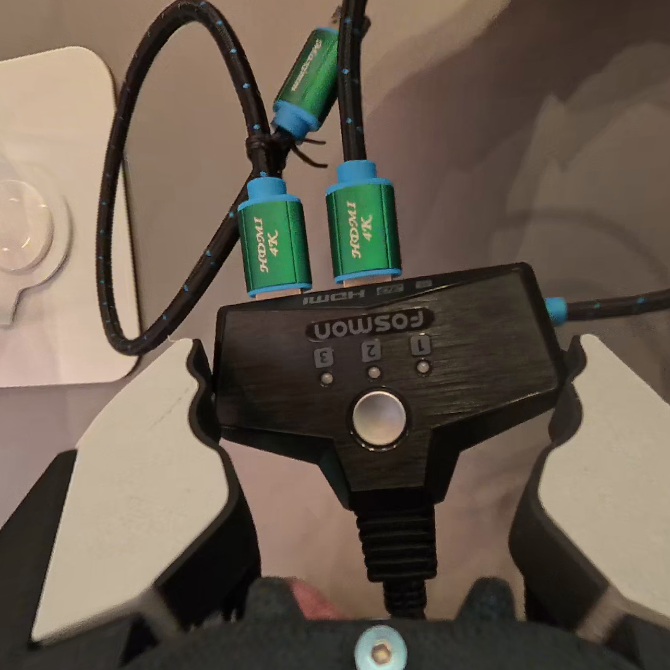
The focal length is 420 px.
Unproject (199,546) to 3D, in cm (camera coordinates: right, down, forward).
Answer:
(-2.0, 3.3, 6.6)

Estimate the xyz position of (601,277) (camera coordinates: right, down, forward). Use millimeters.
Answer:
(153, -32, 225)

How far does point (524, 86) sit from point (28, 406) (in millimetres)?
405

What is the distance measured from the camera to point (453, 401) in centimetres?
10.5

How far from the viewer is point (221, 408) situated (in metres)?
0.123

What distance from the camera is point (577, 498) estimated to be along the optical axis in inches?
2.58

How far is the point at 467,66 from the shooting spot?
9.70 inches

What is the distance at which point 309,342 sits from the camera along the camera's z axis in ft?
0.381

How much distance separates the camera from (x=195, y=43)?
11.68 inches

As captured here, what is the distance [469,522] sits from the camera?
0.249 m

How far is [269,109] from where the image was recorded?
285mm

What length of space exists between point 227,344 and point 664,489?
108mm

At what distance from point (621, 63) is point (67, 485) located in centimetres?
30.4

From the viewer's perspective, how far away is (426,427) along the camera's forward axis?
10.6 centimetres

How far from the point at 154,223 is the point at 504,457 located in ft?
0.914

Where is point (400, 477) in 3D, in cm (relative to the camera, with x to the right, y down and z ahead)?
(1.8, 3.8, 10.7)

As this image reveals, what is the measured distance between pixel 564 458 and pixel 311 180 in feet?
0.794
